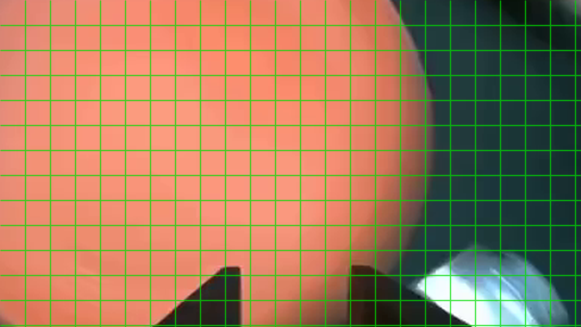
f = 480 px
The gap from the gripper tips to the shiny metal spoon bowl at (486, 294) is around 17.8cm.
